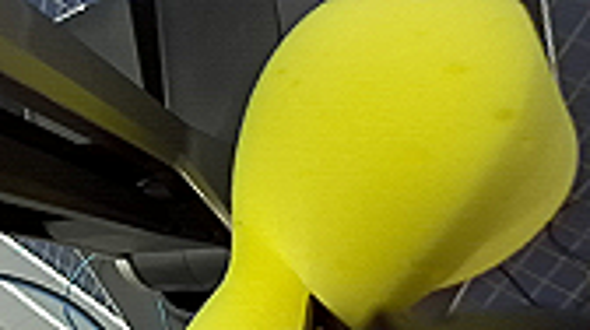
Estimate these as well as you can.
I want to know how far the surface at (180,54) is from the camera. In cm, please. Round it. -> 40 centimetres
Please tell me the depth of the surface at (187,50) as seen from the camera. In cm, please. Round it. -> 40 centimetres
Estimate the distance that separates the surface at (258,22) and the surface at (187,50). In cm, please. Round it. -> 10 centimetres
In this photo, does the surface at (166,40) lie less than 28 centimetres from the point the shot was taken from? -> no
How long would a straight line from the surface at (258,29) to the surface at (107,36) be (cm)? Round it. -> 19 centimetres
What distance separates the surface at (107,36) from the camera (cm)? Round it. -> 39 centimetres
